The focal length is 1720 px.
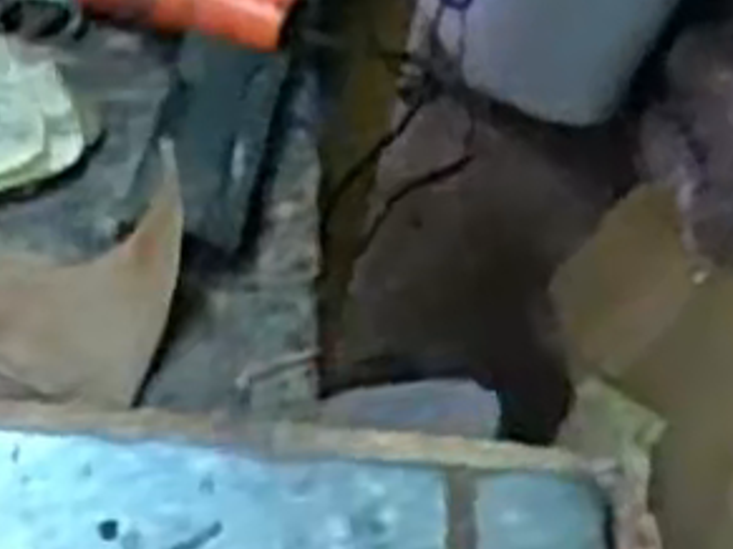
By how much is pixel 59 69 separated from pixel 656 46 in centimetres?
155.9

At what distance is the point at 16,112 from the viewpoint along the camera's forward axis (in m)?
0.746

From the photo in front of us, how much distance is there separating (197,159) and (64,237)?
6.5 centimetres

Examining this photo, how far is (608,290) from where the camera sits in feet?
5.919

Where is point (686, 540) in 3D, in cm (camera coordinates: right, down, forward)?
(29.6, 24.6, 163.1)

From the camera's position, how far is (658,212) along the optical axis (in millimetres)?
1911

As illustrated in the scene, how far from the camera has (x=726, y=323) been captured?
1732mm

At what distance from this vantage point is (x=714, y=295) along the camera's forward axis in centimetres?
174.8

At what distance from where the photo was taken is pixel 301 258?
2.396 ft

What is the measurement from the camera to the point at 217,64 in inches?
31.24

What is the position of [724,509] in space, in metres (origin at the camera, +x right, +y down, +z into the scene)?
(0.334, 0.220, 1.651)

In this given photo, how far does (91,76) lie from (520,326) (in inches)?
39.20

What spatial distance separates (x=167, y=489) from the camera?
0.568 meters

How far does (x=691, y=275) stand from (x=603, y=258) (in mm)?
103

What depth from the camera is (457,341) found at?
1732 mm

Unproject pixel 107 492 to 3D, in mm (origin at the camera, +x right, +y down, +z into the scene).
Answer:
(-85, 72, 565)

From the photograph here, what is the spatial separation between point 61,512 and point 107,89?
0.279 m
